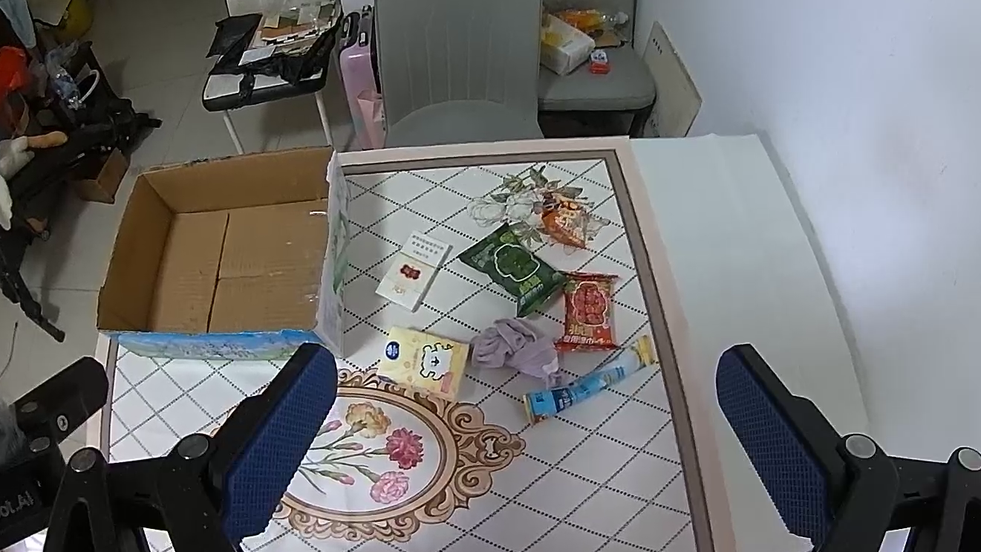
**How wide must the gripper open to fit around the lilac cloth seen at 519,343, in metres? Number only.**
0.058

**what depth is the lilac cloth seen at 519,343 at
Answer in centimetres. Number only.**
50.8

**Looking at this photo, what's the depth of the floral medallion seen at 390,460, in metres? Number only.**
0.455

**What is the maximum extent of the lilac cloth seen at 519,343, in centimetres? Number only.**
9.7

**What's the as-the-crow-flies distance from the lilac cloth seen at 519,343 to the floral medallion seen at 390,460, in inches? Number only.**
8.2

